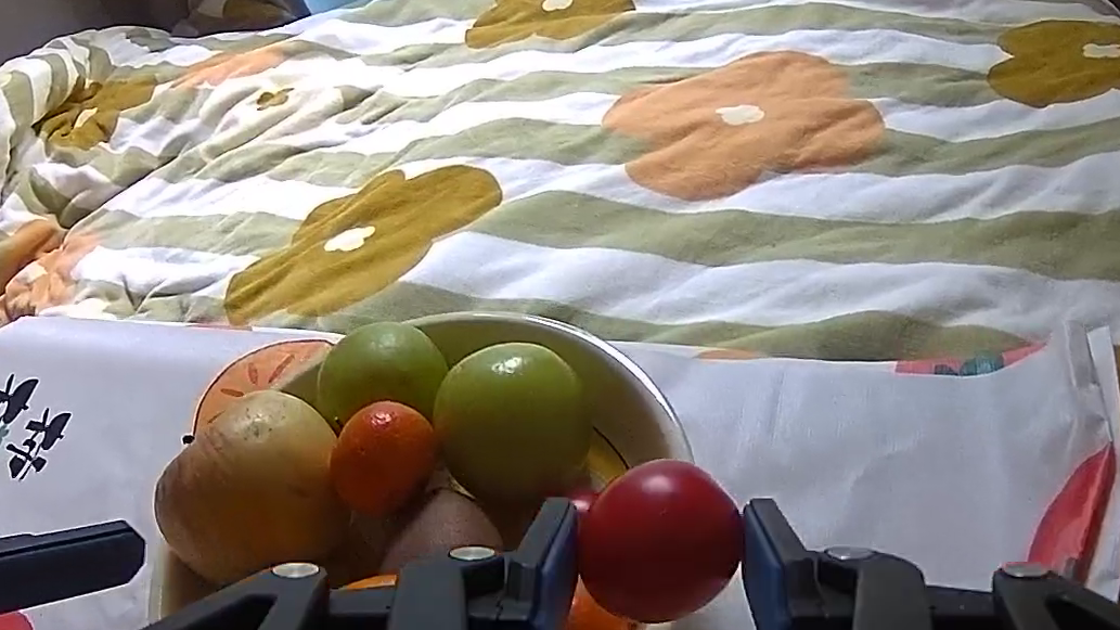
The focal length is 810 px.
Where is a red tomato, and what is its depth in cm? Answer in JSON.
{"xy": [663, 538], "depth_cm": 13.2}
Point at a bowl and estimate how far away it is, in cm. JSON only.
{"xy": [639, 425], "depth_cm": 27.2}
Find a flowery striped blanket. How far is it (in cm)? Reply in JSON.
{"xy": [837, 151], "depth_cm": 74.0}
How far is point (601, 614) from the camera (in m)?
0.216
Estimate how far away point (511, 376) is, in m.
0.262
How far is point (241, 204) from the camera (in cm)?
90.4
